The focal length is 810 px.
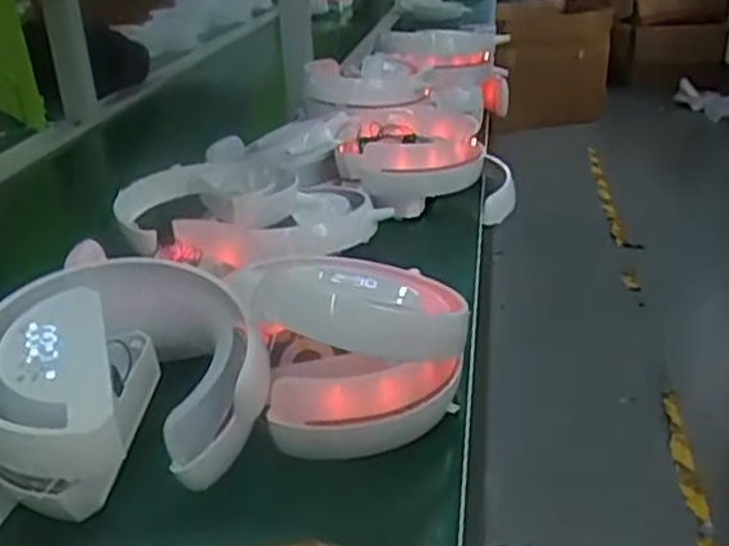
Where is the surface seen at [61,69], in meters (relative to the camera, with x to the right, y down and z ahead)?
(-0.470, -0.317, 1.283)

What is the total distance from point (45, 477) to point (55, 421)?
31 millimetres

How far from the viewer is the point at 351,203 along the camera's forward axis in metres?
0.77

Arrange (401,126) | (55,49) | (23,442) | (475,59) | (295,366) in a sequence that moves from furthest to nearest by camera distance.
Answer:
(55,49), (475,59), (401,126), (295,366), (23,442)

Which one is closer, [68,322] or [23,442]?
[23,442]

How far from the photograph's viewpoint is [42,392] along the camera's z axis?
426mm

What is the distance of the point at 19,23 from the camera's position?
3.748 ft

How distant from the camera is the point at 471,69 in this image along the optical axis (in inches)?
44.44

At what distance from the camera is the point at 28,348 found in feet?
1.49

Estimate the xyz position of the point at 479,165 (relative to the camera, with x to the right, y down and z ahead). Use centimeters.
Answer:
(11.9, -11.1, 82.9)

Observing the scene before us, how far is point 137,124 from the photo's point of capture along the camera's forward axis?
1372 mm

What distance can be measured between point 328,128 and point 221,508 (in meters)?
0.48

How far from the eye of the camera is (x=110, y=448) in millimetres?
412

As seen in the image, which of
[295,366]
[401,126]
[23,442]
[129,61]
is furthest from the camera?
[129,61]

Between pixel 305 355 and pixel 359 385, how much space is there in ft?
0.24

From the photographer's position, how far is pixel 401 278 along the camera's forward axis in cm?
57.8

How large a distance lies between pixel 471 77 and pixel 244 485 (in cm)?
77.4

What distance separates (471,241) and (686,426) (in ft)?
3.10

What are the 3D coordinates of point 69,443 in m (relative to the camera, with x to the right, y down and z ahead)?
(-0.144, 0.083, 0.403)

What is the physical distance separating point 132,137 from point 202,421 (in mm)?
1035

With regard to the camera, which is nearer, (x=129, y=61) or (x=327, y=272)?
(x=327, y=272)

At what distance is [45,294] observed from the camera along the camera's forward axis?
49.2cm

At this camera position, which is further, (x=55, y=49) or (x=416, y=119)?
(x=55, y=49)
